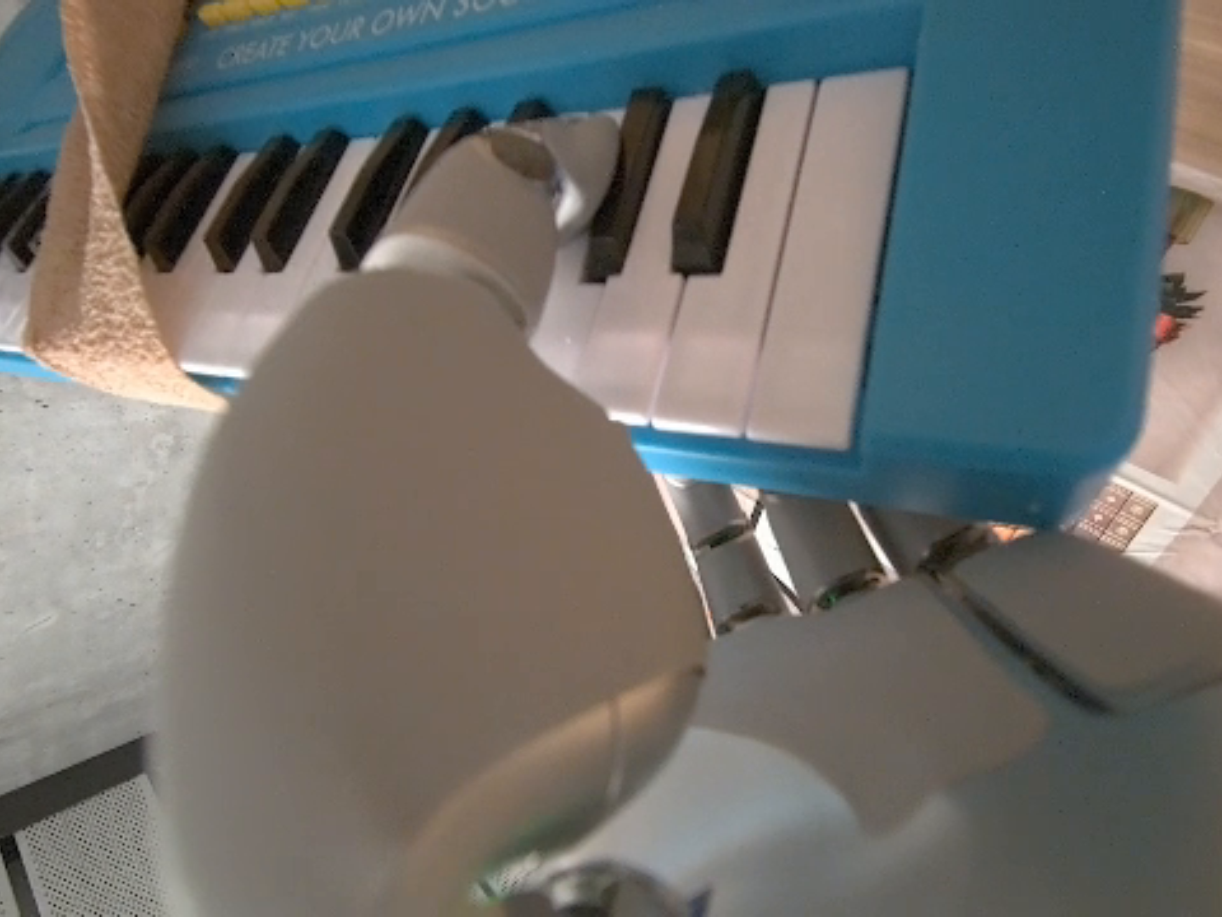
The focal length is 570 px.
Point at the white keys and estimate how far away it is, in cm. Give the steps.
Pixel: (719, 327)
Endpoints: (696, 431), (772, 88)
Size in the image = √((772 − 696)² + (431 − 88)²) = 351 px
Actual size ≈ 5.8 cm
Depth = focal length × actual size ÷ size in the image = 570 × 5.8 ÷ 351 = 9.4 cm
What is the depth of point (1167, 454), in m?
0.432
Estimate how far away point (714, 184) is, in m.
0.091
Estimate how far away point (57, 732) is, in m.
0.982
